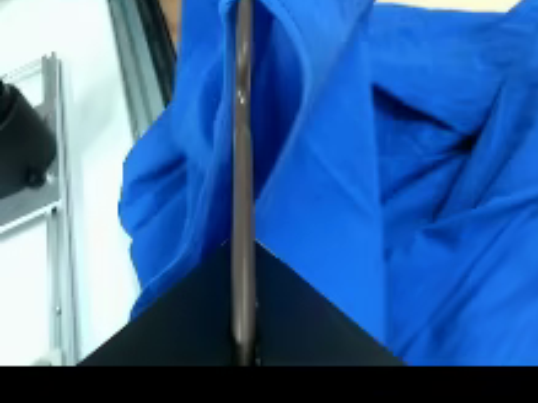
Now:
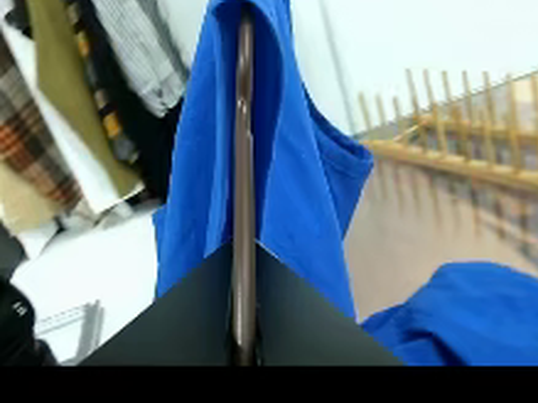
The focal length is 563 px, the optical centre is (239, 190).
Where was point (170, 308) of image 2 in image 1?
on the gripper
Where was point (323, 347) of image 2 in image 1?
on the gripper
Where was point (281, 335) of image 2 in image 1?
on the gripper
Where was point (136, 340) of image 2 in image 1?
on the gripper
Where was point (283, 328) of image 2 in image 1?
on the gripper
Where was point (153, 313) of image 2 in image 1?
on the gripper
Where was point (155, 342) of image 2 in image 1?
on the gripper
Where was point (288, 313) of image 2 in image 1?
on the gripper
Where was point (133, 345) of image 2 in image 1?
on the gripper
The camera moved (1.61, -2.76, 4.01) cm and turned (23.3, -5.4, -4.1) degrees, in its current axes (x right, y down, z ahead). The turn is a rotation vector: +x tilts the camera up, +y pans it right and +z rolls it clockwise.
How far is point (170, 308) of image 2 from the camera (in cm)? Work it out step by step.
Same point in image 1: it moves with the camera, so can't triangulate
Depth: about 12.2 cm
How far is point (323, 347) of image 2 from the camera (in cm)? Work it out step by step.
Same point in image 1: it moves with the camera, so can't triangulate
Depth: about 9.9 cm
